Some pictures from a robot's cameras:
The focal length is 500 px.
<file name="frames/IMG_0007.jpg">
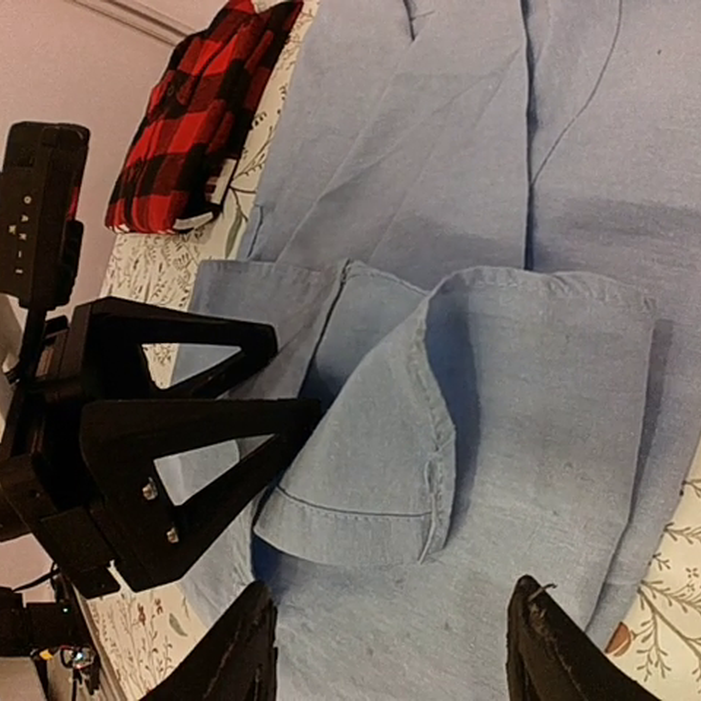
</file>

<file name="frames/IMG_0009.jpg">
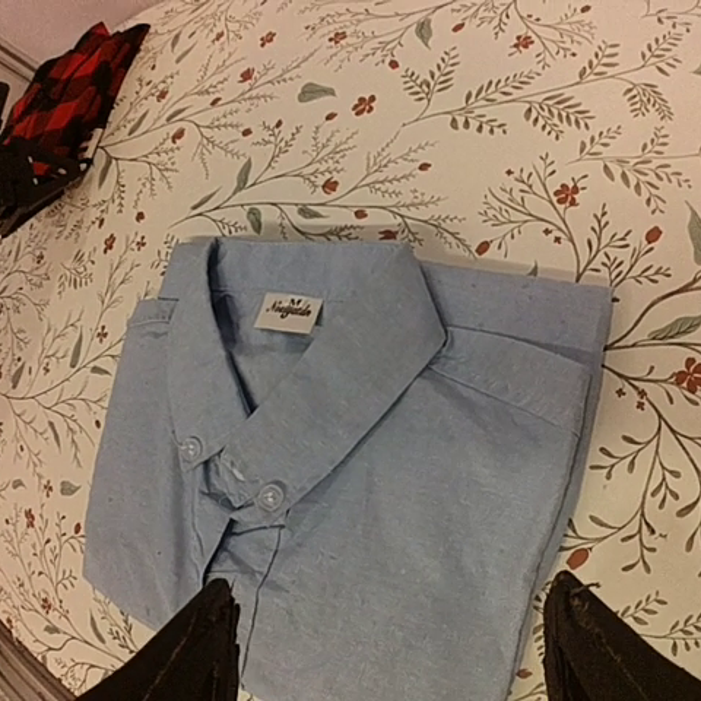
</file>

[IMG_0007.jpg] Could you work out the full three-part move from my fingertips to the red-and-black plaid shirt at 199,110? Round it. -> left 15 centimetres, up 11 centimetres and forward 34 centimetres
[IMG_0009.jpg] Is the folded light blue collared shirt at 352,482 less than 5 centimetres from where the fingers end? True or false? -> false
